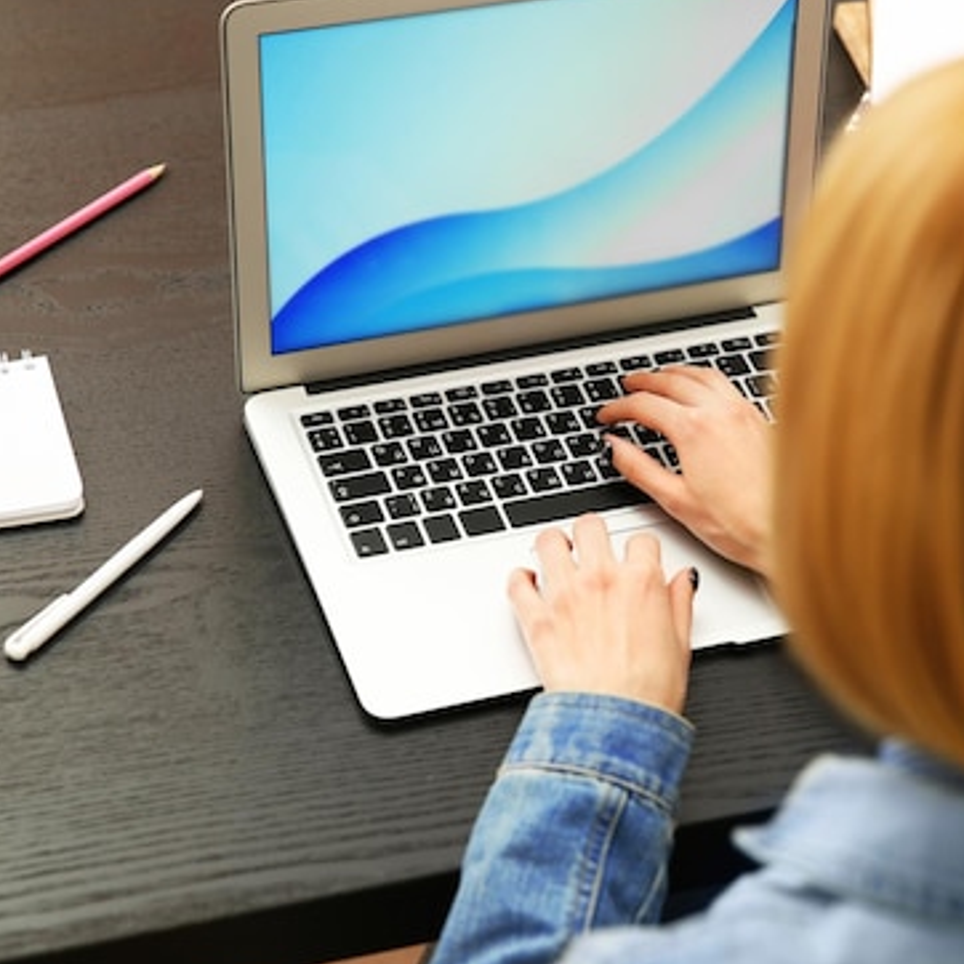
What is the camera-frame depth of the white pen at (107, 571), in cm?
108.6
